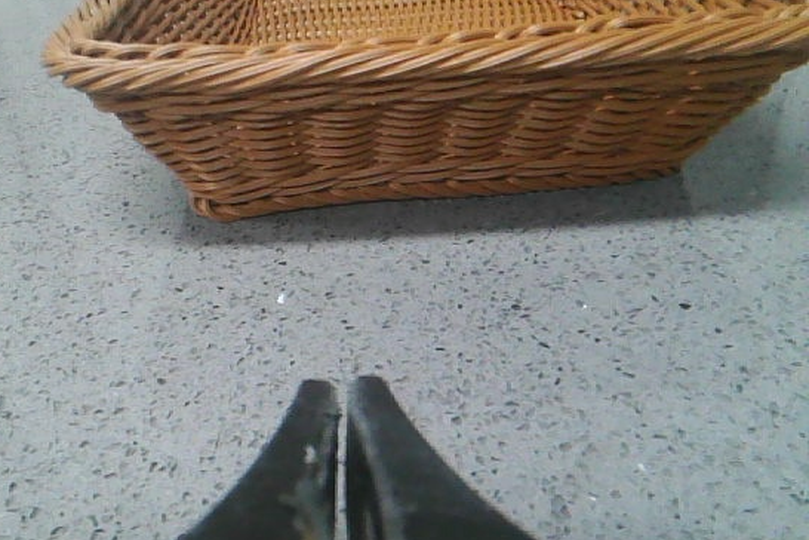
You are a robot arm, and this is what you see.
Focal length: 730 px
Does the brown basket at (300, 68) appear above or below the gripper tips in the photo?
Above.
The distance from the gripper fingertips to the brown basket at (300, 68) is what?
11.7 cm.
